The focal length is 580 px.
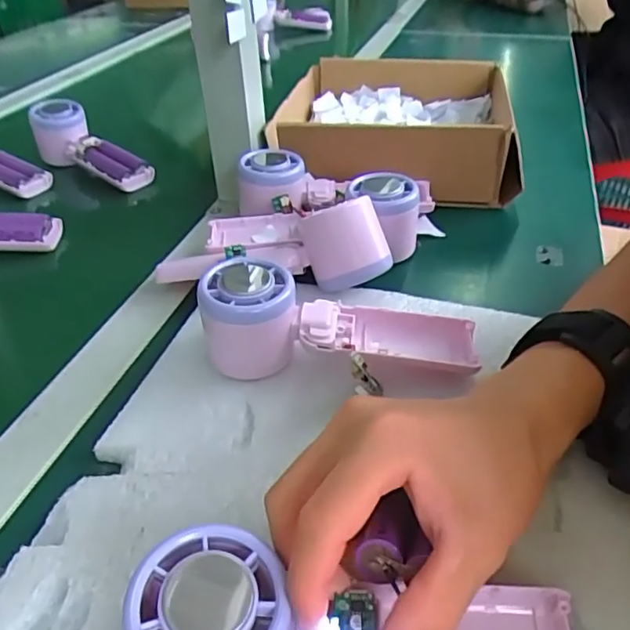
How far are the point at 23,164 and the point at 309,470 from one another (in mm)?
509

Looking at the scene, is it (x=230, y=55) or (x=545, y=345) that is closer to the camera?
(x=545, y=345)

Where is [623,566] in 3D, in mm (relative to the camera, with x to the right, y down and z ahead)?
(132, 108, 251)

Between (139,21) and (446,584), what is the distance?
130.1cm

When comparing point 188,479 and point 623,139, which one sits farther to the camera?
point 623,139

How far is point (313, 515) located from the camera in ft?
0.638

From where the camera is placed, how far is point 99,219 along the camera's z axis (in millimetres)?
669

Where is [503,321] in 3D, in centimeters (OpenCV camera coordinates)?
(12.5, 0.4, 38.6)

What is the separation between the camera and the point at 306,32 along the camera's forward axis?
108.5cm

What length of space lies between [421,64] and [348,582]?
22.10 inches

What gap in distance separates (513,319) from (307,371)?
14.5cm

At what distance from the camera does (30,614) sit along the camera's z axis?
24.7 centimetres

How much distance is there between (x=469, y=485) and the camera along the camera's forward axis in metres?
0.208

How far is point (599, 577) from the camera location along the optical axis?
247 mm

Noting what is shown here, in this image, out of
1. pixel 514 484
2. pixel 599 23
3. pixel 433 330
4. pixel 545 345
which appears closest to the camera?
pixel 514 484

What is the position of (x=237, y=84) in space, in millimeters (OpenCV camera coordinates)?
(-63, -189, 477)

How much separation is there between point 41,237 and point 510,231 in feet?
1.312

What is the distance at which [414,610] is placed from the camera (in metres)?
0.195

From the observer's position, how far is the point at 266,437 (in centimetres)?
31.5

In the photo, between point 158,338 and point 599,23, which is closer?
point 158,338

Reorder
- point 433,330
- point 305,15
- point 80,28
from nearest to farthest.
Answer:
point 433,330 → point 305,15 → point 80,28

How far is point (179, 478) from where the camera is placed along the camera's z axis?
298 mm

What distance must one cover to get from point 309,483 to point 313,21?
103.8 centimetres
